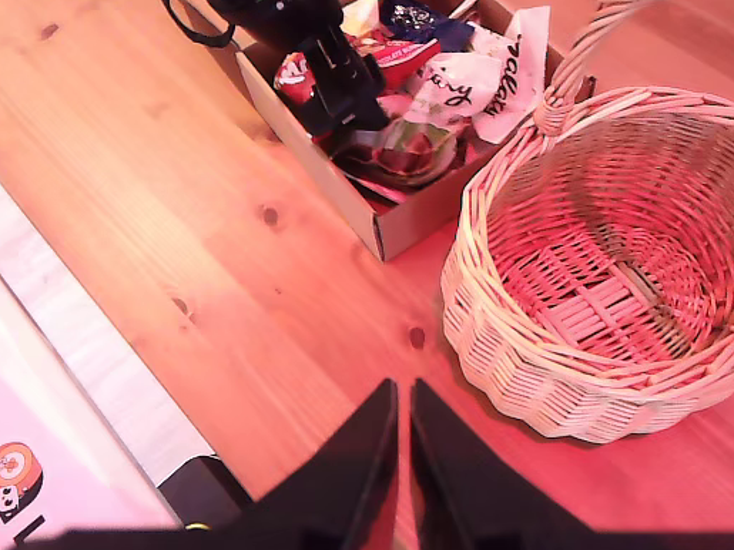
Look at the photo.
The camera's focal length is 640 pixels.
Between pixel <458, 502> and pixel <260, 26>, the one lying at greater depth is pixel <260, 26>.
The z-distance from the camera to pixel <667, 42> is 56.1cm.
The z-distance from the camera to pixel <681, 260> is 45.0cm.
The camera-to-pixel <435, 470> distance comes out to 9.4cm.
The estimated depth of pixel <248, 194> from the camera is 53.0cm.
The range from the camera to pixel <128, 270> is 50.8cm.
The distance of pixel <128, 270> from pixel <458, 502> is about 46.7cm.
